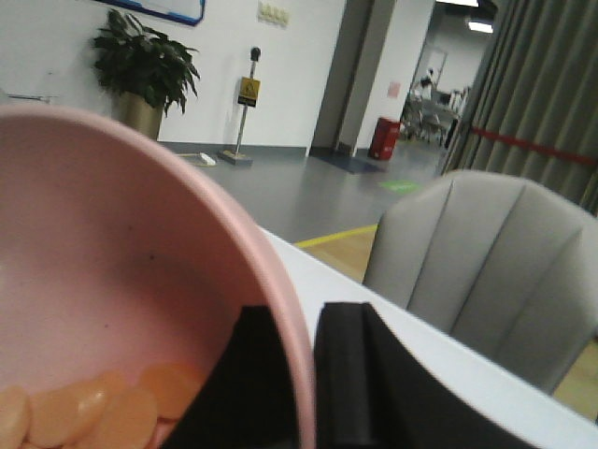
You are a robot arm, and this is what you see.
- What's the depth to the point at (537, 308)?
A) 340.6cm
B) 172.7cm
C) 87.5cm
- C
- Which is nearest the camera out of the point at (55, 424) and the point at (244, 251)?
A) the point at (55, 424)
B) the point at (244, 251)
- B
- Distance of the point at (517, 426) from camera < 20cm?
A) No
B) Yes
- A
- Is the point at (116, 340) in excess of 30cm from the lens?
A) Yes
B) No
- B
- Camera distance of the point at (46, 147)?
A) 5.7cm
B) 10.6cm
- B
